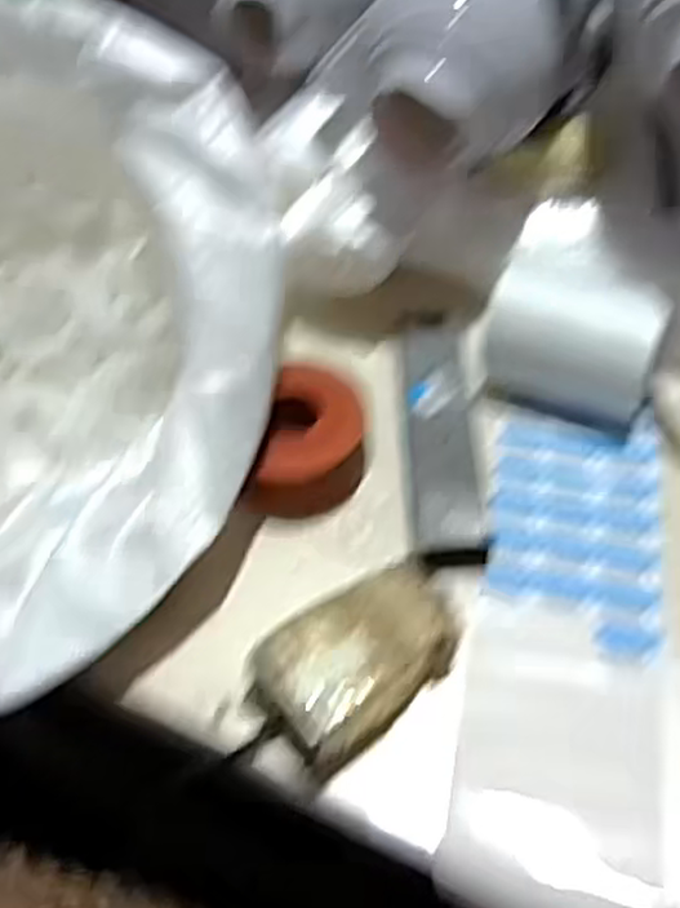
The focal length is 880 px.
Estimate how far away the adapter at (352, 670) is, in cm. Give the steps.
Opposite edges: (267, 727), (434, 579)
Actual size ≈ 12.3 cm
Apparent size = √((434 − 267)² + (727 − 579)²) = 223 px
Distance from the camera = focal length × actual size ÷ apparent size = 880 × 12.3 ÷ 223 = 48.5 cm
